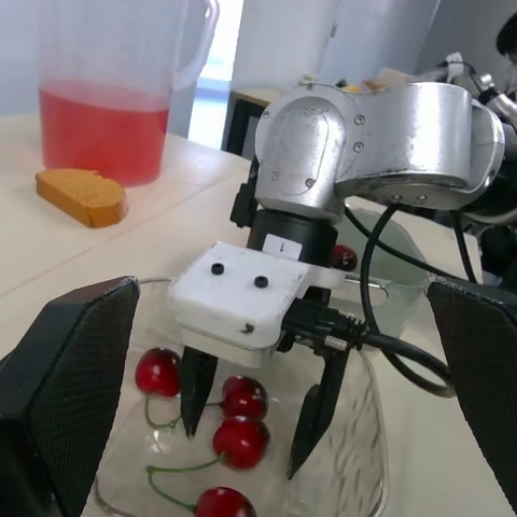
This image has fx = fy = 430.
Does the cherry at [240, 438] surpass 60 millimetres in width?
No.
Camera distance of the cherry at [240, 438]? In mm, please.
240 millimetres.
